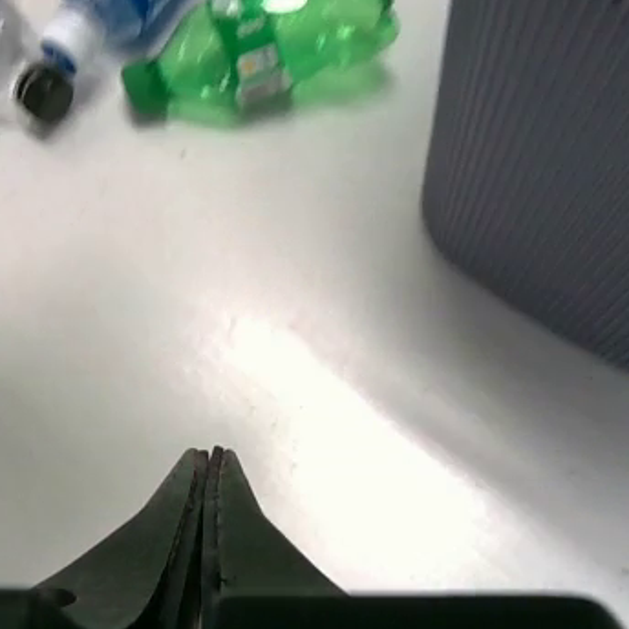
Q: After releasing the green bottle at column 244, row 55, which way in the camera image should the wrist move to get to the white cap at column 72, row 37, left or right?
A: left
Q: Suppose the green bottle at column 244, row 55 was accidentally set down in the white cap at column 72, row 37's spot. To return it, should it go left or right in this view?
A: right
